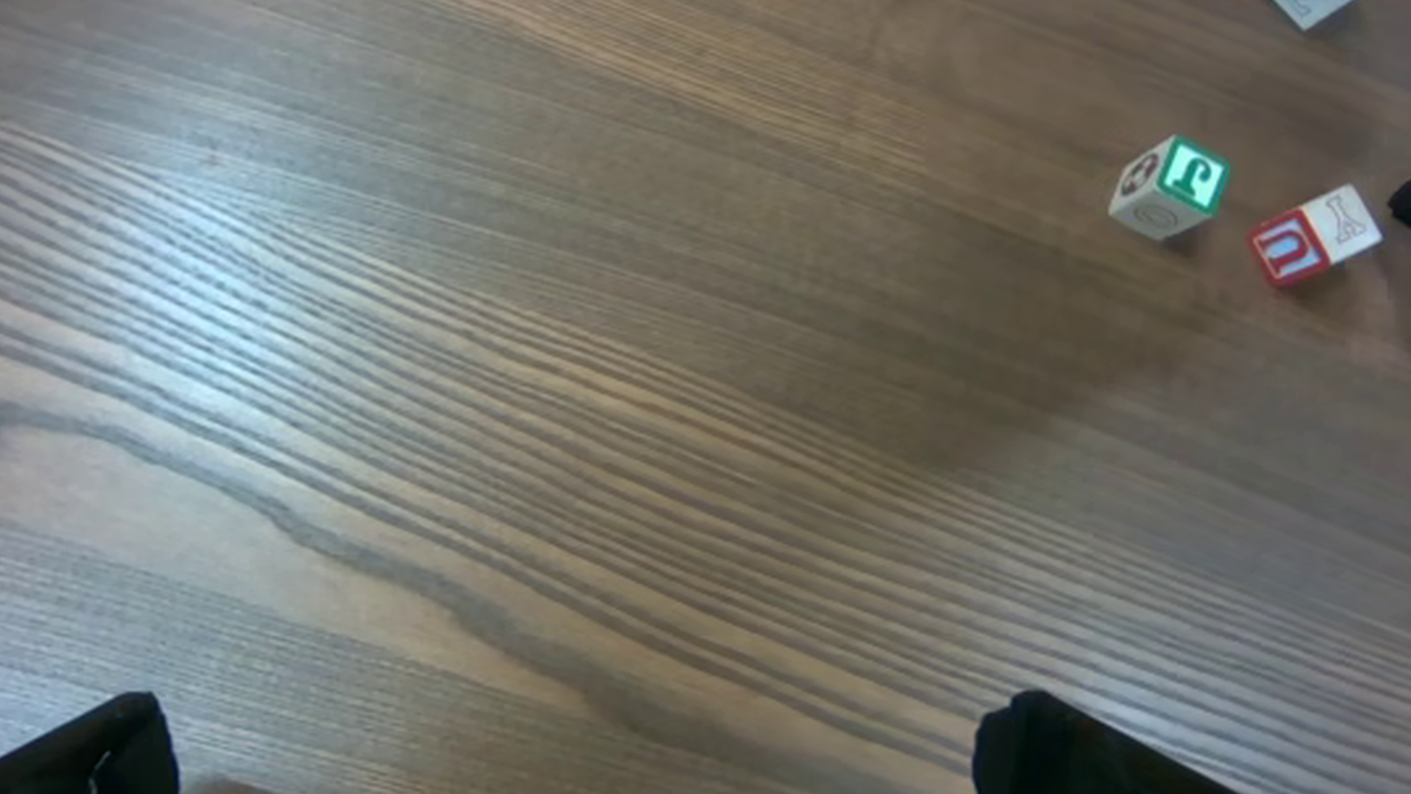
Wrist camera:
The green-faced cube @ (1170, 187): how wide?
Roughly 4 cm

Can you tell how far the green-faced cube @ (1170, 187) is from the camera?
Roughly 37 cm

